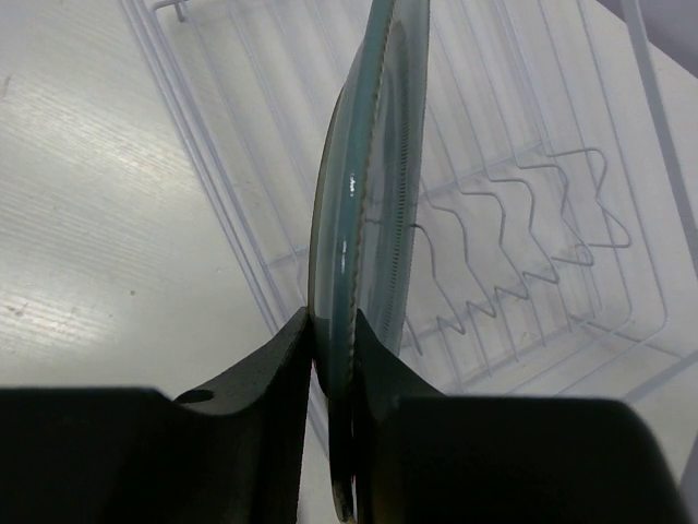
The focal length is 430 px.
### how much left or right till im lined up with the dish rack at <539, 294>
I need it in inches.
7.3 inches right.

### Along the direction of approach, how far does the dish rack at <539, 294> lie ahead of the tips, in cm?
15.4 centimeters.

